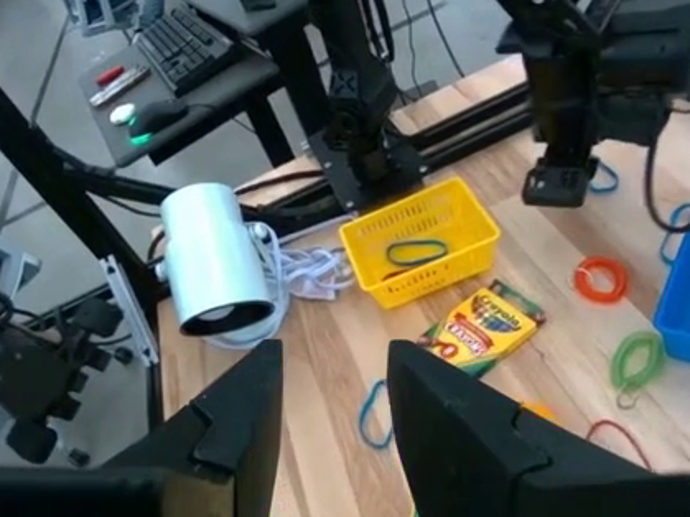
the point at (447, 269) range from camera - 581 millimetres.
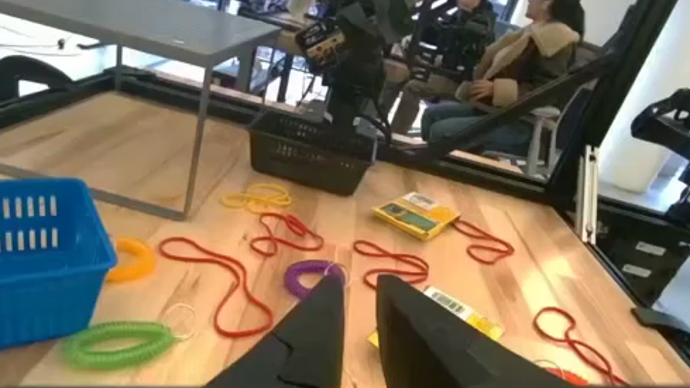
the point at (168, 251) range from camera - 368 millimetres.
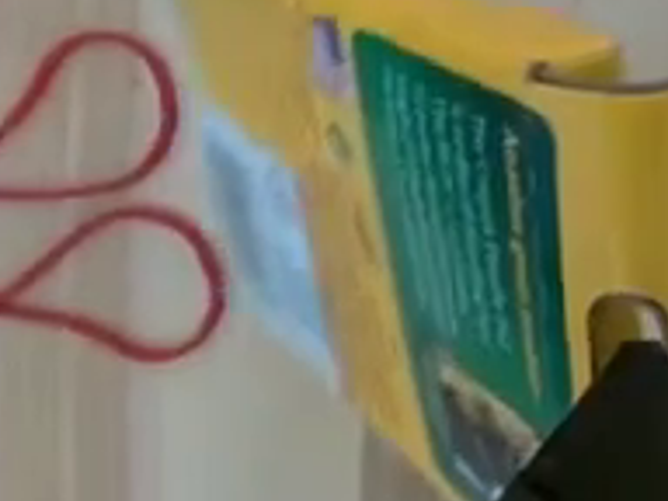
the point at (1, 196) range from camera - 271 millimetres.
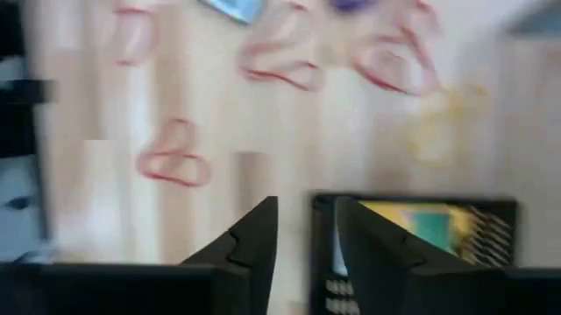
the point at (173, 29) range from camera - 287 millimetres.
